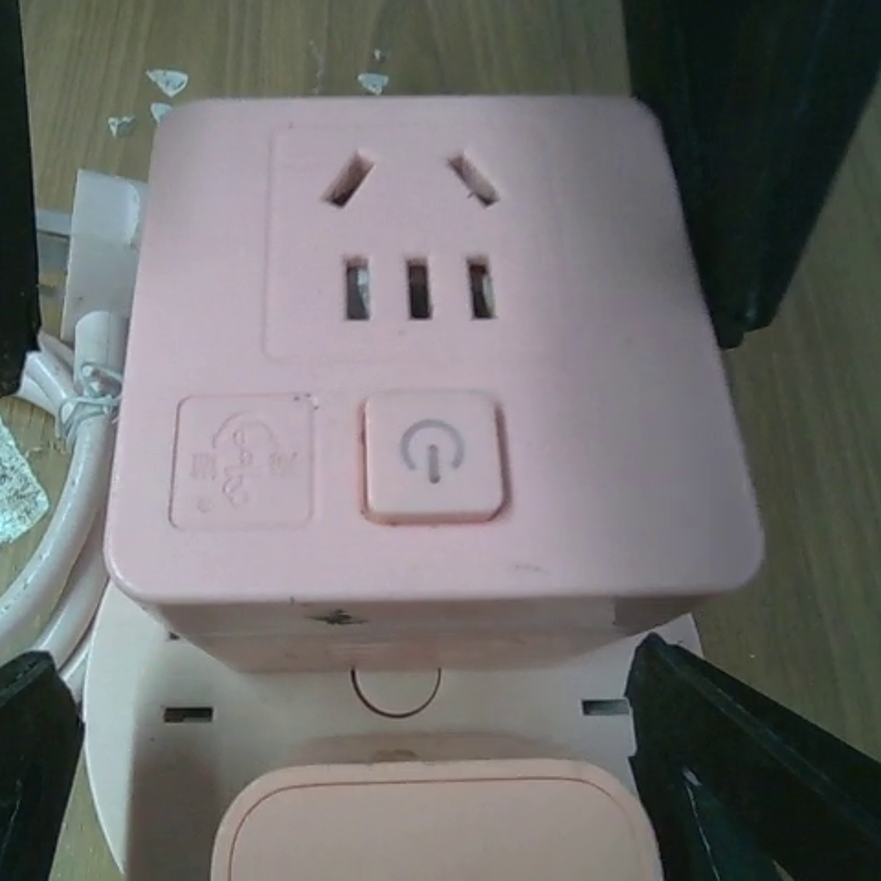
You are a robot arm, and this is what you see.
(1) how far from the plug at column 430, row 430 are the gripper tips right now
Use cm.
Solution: Close to 4.6 cm.
